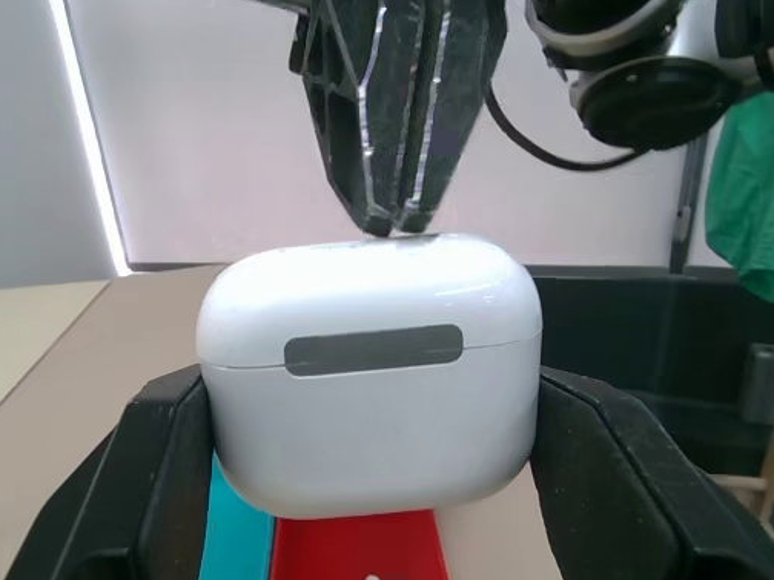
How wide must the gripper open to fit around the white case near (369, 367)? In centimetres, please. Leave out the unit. 4.7
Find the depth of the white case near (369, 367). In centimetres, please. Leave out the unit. 8.4
